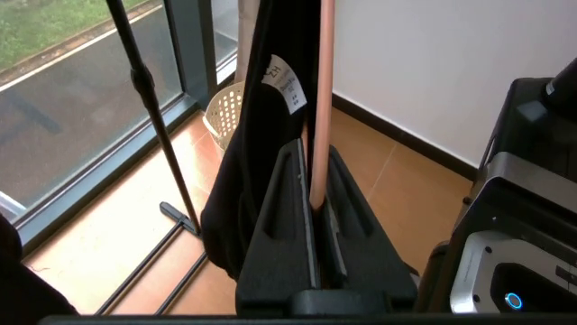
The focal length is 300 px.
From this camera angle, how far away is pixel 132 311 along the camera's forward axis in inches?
39.58

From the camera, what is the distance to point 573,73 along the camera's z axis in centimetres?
41.3
